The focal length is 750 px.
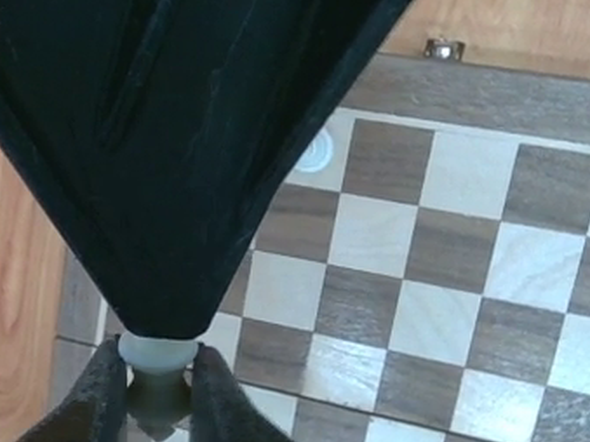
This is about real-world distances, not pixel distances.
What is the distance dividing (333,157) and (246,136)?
0.712 feet

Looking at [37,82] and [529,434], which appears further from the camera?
[529,434]

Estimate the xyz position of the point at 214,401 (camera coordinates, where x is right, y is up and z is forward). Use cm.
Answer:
(-1.2, -2.6, 10.7)

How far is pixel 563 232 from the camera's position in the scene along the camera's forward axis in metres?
0.30

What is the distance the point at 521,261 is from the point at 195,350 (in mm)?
205

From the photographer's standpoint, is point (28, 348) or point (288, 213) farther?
point (28, 348)

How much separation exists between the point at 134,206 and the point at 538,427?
0.26m

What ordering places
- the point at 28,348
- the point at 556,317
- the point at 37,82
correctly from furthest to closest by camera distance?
the point at 28,348 > the point at 556,317 > the point at 37,82

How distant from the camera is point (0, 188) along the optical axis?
1.175 ft

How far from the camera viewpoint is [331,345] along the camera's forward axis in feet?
1.05

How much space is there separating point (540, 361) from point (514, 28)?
13.1cm

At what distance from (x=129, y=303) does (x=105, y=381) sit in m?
0.02

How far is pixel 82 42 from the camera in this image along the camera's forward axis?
8.0 cm

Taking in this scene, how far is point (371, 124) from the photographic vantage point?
30.8 centimetres

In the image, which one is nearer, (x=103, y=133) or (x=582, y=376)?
(x=103, y=133)

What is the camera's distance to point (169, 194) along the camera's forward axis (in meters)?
0.10

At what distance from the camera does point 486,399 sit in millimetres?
314

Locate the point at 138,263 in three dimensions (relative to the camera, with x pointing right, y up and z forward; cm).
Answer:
(-2.1, -0.6, 10.0)

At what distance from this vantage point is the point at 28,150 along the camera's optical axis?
3.21 inches

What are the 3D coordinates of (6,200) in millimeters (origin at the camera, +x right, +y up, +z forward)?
(-144, 10, 359)

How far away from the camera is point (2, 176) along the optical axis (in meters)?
0.36

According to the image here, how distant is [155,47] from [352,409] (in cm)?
26.1

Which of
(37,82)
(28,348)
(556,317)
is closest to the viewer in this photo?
(37,82)
